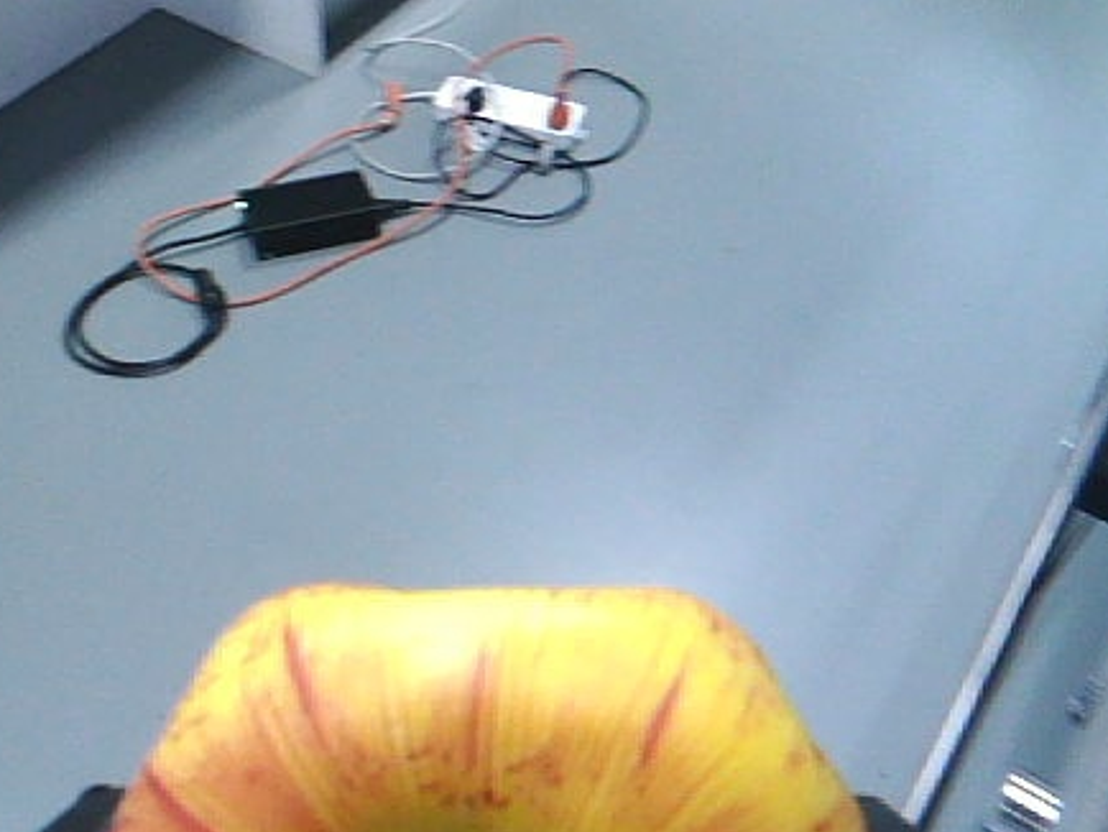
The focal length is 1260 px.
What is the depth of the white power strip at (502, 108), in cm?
189.4
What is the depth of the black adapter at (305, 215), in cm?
169.0
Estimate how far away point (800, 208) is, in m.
1.822
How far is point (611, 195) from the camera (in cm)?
181.0
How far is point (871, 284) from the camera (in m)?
1.732
